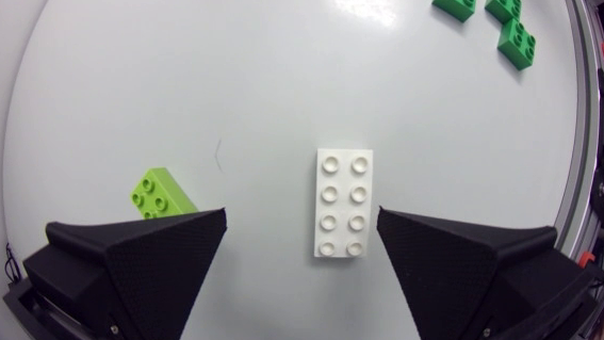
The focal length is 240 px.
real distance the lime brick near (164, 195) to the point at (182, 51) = 0.108 m
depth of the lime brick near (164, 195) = 0.140 m
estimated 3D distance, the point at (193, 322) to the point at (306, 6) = 0.272 m
